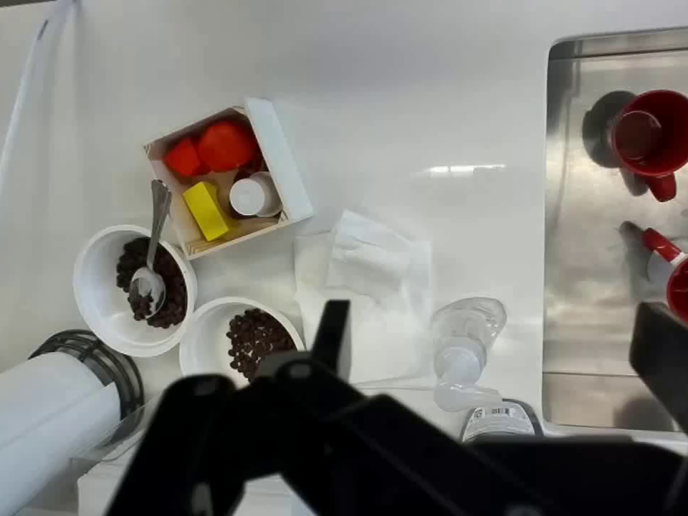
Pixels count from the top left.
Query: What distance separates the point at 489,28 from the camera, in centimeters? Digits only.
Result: 49.9
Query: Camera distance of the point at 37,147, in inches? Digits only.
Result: 26.9
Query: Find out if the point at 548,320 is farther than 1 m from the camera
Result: No
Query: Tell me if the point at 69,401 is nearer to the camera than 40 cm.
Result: No
